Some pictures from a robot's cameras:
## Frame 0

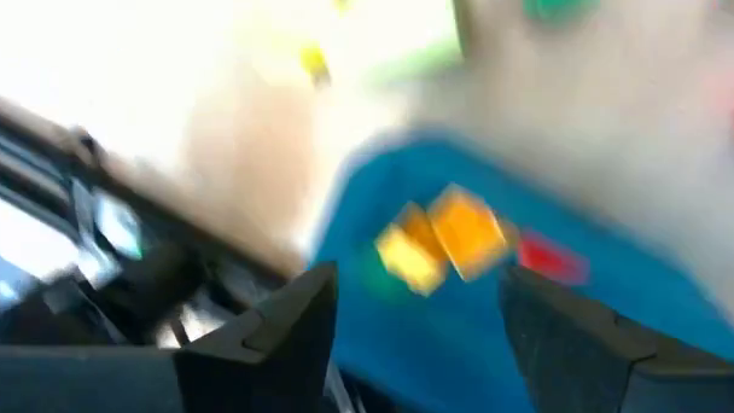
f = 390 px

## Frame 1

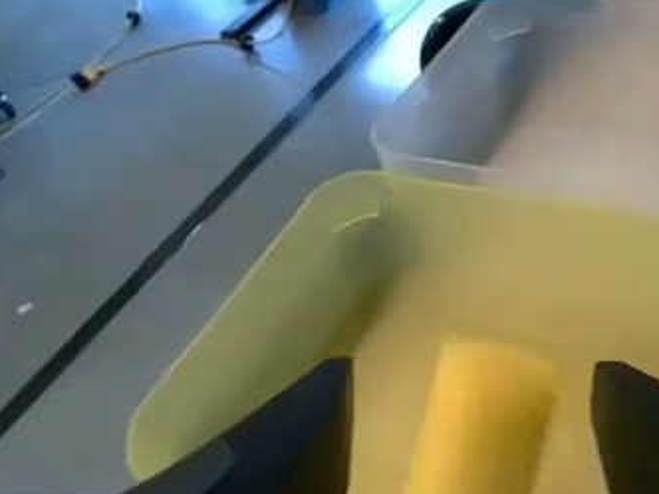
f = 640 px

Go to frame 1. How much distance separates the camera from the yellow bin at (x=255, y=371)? 22.1 centimetres or so.
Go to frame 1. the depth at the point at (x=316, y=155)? Approximately 196.7 centimetres.
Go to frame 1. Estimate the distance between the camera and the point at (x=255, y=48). About 261.4 centimetres.
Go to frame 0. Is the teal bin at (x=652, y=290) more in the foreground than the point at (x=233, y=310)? Yes
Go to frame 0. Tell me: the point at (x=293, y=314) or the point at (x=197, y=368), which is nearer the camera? The point at (x=197, y=368), it seems.
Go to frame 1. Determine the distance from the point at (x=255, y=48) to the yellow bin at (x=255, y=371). Somewhere around 254.4 centimetres.
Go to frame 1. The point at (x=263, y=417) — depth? The depth is 8.2 centimetres.
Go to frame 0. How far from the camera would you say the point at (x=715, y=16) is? Close to 15.0 centimetres.
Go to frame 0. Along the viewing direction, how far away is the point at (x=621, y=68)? The point at (x=621, y=68) sits about 16.8 centimetres away.
